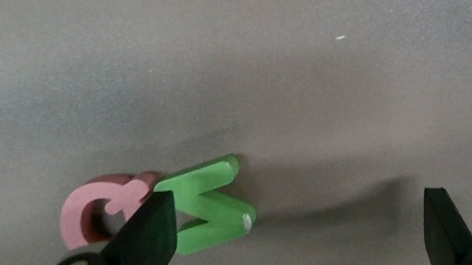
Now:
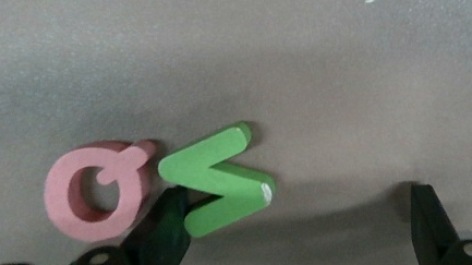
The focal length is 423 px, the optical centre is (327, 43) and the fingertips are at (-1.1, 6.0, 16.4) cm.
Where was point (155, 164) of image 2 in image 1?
[152, 188]
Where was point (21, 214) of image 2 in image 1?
[41, 242]
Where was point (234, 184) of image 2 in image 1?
[219, 212]
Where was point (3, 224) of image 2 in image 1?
[27, 251]
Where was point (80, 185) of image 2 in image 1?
[91, 216]
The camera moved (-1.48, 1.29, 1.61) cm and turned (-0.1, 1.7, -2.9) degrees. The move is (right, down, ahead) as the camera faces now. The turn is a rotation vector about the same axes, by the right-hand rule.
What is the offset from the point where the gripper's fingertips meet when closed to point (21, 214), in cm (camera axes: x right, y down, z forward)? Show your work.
In image 1: (41, 242)
Lens distortion: small
With the camera's turn undone = (41, 242) rotated by (0.1, -1.7, 2.9) degrees = (13, 230)
Disparity in y = 230 - 214 = 16 px
Pixels from centre = 230 - 43 = 187 px
Depth = (focal length · move down - pixels from centre · move ahead) / disparity = (423 · 1.29 - 187 · 1.61) / 16 = (545.67 - 301.07) / 16 = 244.6 / 16 = 15.3 cm
Right of the camera ≈ -11.2 cm
Down from the camera ≈ 6.3 cm
Offset = (right, down, depth) - fingertips = (-11.2, 6.3, 15.3) - (-1.1, 6.0, 16.4) = (-10.1, 0.3, -1.1) cm
Between the fingers? no
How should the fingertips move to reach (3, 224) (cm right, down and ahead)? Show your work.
In image 1: (27, 251)
Lens distortion: small
With the camera's turn undone = (27, 251) rotated by (0.1, -1.7, 2.9) degrees = (-2, 239)
Disparity in y = 239 - 224 = 15 px
Pixels from centre = 239 - 43 = 196 px
Depth = (focal length · move down - pixels from centre · move ahead) / disparity = (423 · 1.29 - 196 · 1.61) / 15 = (545.67 - 315.56) / 15 = 230.11 / 15 = 15.3 cm
Right of the camera = (x - centre x) · depth / focal length = (3 - 327) · 15.3 / 423 = -11.7 cm
Down from the camera = (y - centre y) · depth / focal length = (224 - 43) · 15.3 / 423 = 6.5 cm
Offset = (right, down, depth) - fingertips = (-11.7, 6.5, 15.3) - (-1.1, 6.0, 16.4) = (-10.6, 0.5, -1.1) cm
Between the fingers? no
